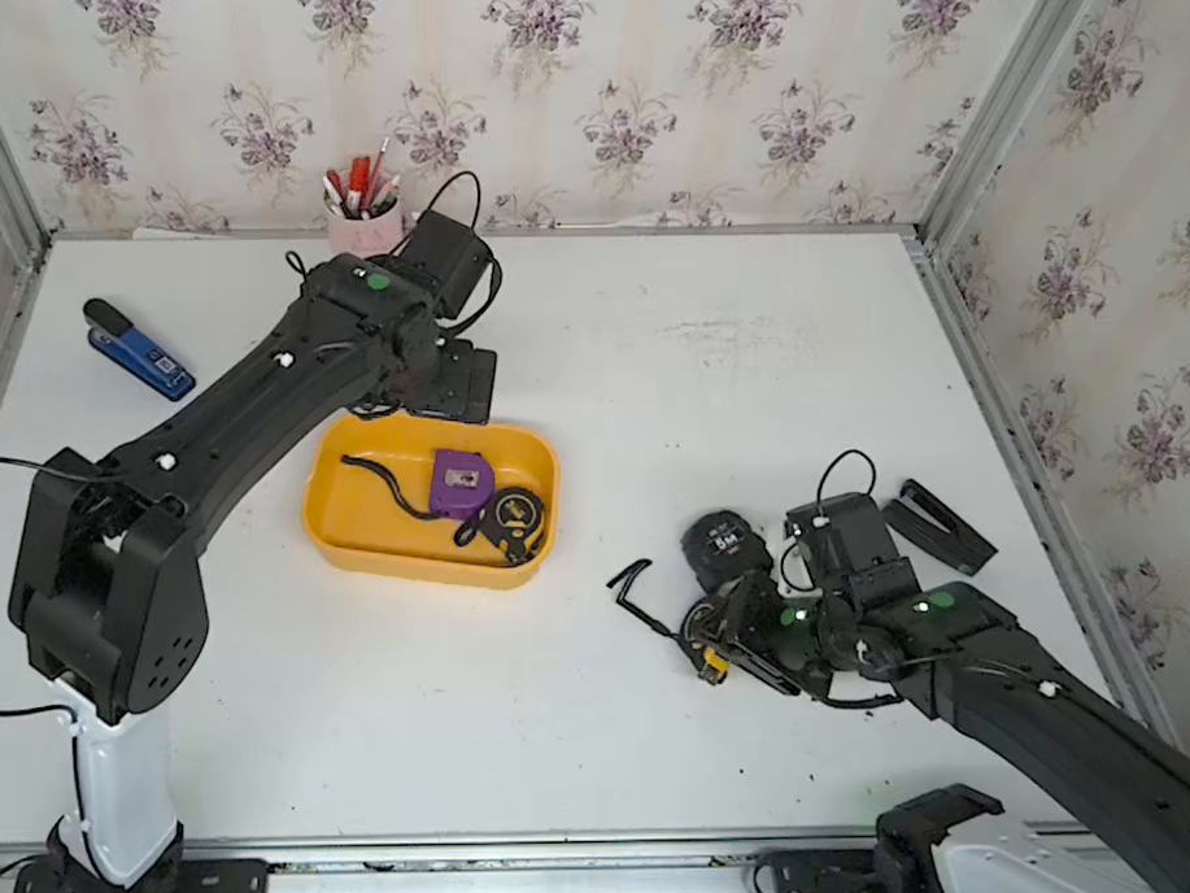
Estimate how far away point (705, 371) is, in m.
1.097
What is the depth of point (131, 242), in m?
1.247
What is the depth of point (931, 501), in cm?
96.0
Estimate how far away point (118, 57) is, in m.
1.070
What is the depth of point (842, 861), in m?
0.765
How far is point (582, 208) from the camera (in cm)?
125.0
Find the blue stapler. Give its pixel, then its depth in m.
(118, 340), 1.077 m
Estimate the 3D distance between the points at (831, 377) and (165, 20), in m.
0.850
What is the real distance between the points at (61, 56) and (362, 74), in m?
0.338
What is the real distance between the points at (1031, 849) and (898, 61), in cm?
81.7
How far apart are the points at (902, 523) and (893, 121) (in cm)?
50.0
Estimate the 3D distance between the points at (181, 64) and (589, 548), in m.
0.700
